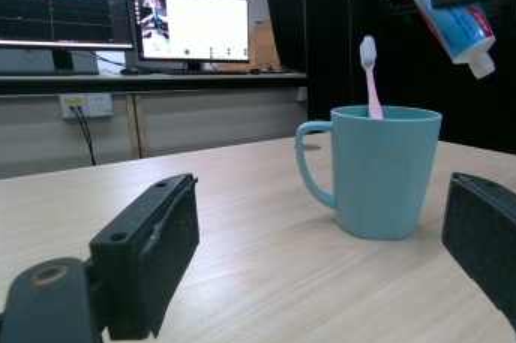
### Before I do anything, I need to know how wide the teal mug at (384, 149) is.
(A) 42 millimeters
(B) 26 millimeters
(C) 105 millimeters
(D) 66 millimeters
C

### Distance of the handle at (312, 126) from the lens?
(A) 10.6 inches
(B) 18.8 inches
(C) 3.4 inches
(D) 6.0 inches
A

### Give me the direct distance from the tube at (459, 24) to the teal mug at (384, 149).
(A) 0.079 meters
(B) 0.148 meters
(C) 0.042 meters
B

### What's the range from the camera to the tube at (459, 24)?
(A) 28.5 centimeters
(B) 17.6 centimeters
A

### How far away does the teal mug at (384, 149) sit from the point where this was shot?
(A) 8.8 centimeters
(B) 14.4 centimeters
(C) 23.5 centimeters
C

